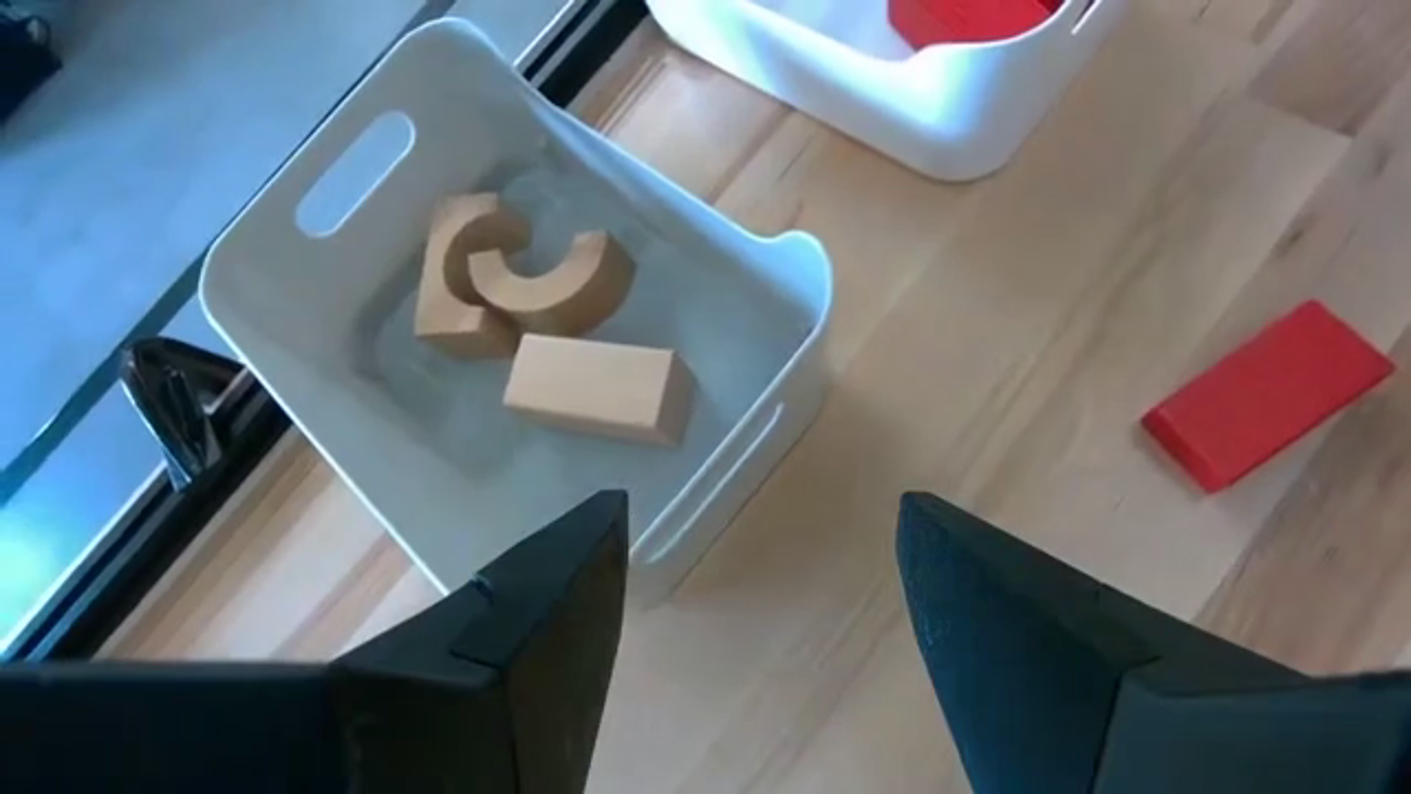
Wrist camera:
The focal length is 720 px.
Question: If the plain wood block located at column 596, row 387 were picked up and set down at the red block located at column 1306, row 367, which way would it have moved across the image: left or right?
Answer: right

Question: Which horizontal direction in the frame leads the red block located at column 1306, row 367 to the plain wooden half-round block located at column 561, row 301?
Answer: left

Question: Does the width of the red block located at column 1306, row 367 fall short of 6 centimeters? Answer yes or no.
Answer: yes

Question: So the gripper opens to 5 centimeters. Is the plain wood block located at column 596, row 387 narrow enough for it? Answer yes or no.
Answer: yes

